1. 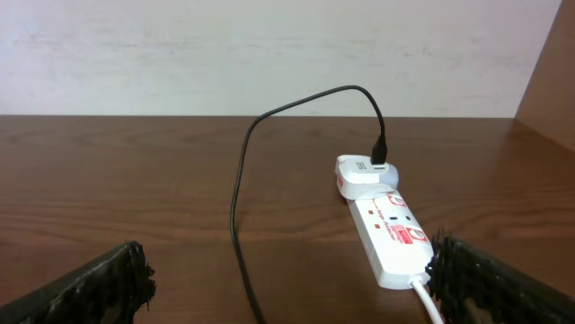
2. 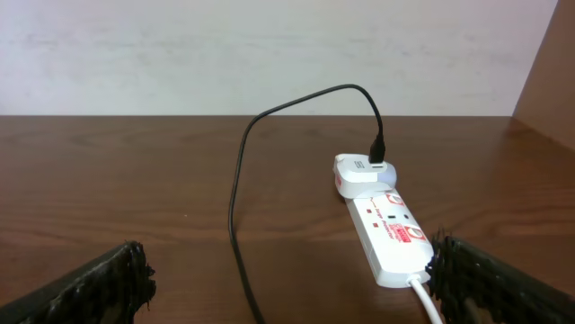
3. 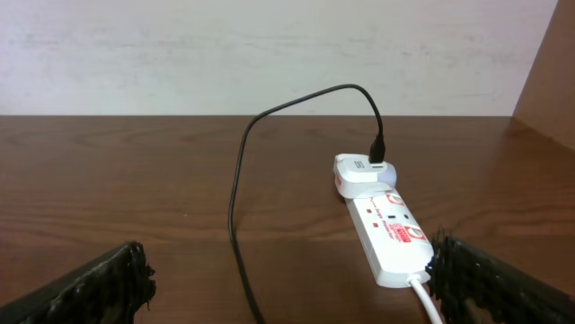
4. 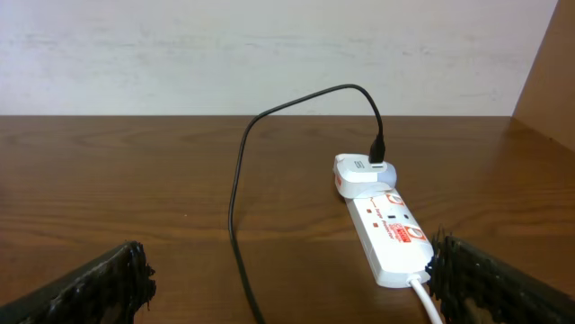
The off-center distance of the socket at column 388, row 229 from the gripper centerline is 4.3 in right.
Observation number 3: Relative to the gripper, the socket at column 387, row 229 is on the right.
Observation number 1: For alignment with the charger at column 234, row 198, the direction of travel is left.
